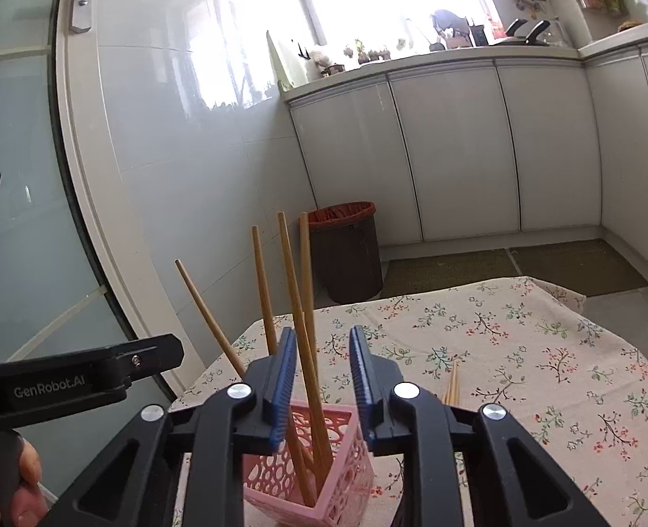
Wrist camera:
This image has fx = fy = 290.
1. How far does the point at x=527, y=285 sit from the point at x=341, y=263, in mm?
630mm
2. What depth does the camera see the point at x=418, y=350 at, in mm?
320mm
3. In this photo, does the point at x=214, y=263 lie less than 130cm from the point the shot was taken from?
Yes
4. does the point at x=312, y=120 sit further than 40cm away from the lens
Yes
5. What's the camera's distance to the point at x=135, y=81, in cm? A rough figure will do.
41cm
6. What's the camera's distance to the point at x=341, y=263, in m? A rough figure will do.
0.92m
